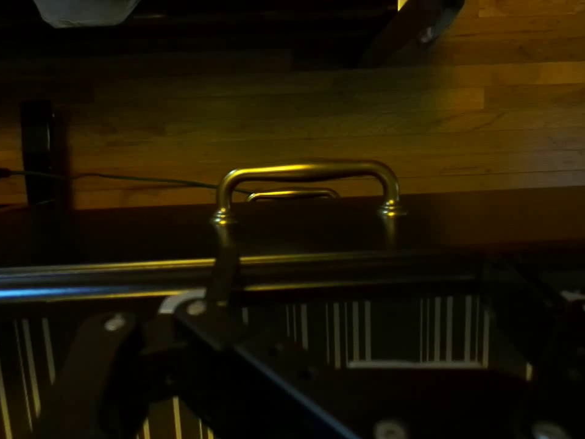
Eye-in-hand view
[request] How far does the spot at column 153, row 125 lie from the point of view of this shot, in meters? Reply in plain English.
[reply] The camera is separated from the spot at column 153, row 125 by 1.28 m.
[request] What's the camera's distance to the brass handle at column 308, row 170, in meters? Reply in plain English.
[reply] In this image, the depth of the brass handle at column 308, row 170 is roughly 0.25 m.
[request] What's the z-distance of the spot at column 49, row 60 from the camera, in meters? Reply in plain English.
[reply] The distance between the camera and the spot at column 49, row 60 comes out to 1.25 m.
[request] Which one is more distant from the lens: the spot at column 89, row 397 or the spot at column 97, row 141? Reply in plain English.
[reply] Between the spot at column 89, row 397 and the spot at column 97, row 141, the one lying at greater depth is the spot at column 97, row 141.
[request] Need depth of the spot at column 421, row 100 from the camera. (Unit: meters) Reply in plain English.
[reply] From the viewpoint of this photo, the spot at column 421, row 100 is 1.30 m away.
[request] How far does the spot at column 501, row 153 lie from the point of view of this shot, in meters? Reply in plain English.
[reply] Measured from the camera, the spot at column 501, row 153 is 1.34 m away.
[request] Depth reading at the spot at column 376, row 154, in meters? Reply in plain English.
[reply] In camera coordinates, the spot at column 376, row 154 has a depth of 1.32 m.
